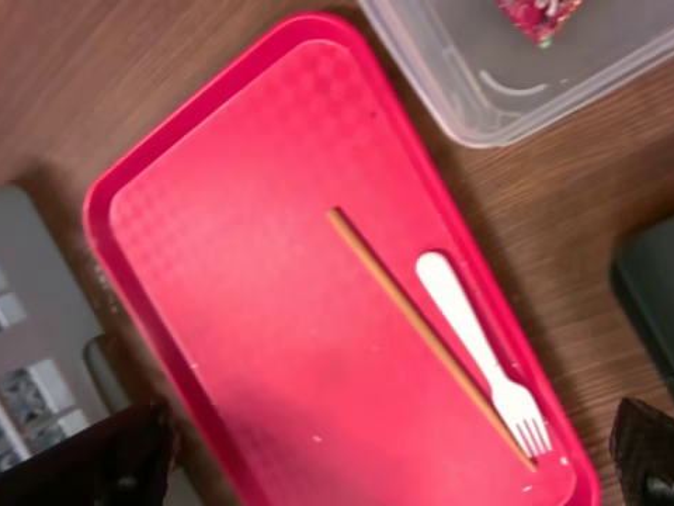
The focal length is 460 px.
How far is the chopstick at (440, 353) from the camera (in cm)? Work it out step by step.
Physical span ≈ 24.0 cm
Opposite edges: (330, 210), (532, 471)
Span in the image = √((532 − 330)² + (471 − 210)²) = 330 px
Distance = focal length × physical span ÷ span in the image = 460 × 24.0 ÷ 330 = 33.5 cm
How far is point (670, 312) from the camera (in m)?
0.28
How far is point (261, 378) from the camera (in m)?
0.39
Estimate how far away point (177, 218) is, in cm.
37.6
